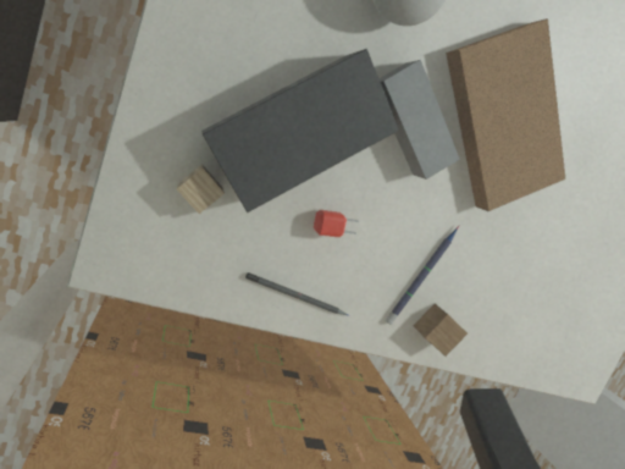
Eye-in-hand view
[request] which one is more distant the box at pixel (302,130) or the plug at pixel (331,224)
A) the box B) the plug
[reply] B
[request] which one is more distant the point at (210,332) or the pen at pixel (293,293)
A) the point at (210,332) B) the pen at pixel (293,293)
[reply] A
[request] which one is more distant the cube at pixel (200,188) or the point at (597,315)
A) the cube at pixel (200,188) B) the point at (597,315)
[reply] B
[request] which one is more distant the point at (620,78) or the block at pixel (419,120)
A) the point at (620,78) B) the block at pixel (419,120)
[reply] A
